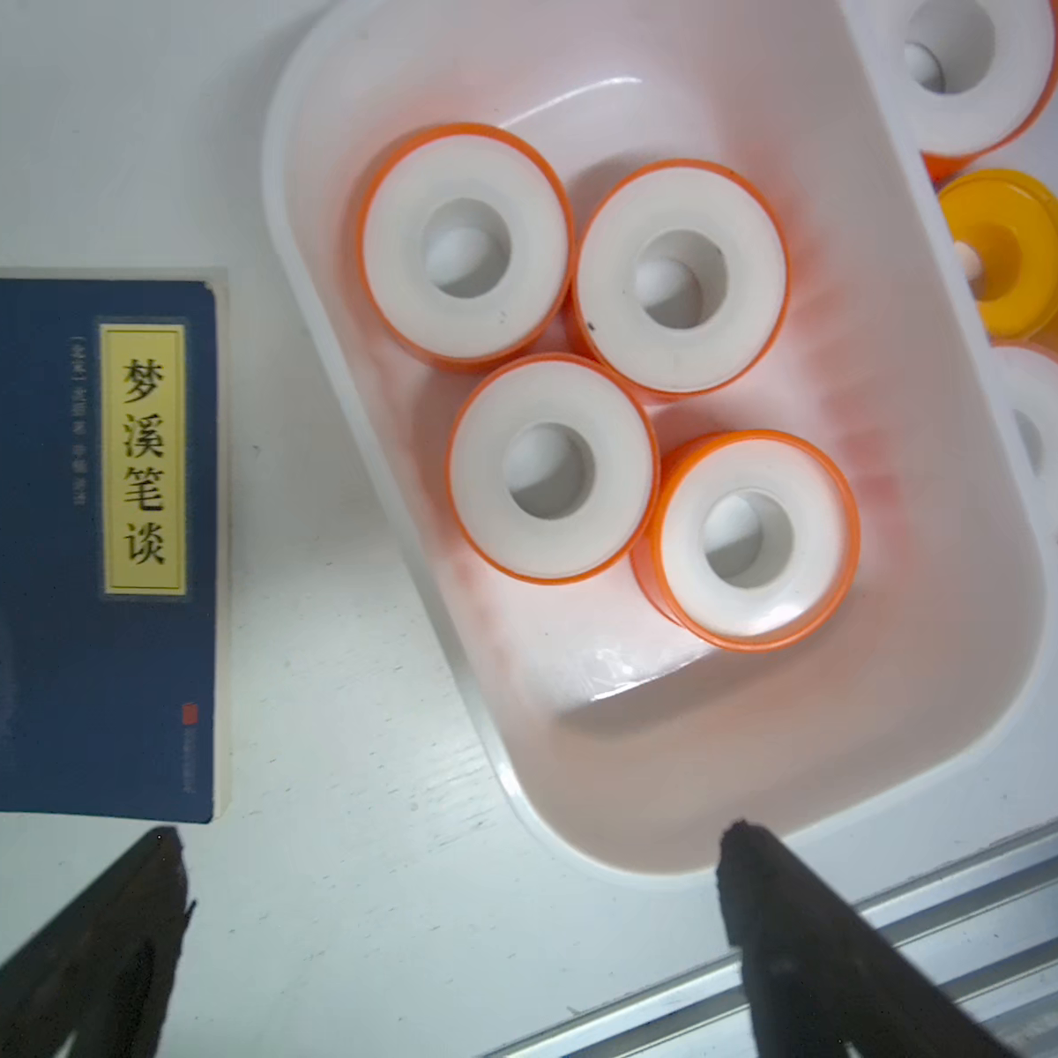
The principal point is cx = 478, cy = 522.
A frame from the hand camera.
If the camera's axes are x right, y down, z forward, what are the coordinates of the orange-rimmed roll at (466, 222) relative to the camera, in inches?

(-0.1, -3.9, 8.1)

Estimate where the navy booklet is relative to the camera in 3D, returning x, y, z in inches with axes x right, y down, z forward.

(-6.0, -0.7, 8.5)

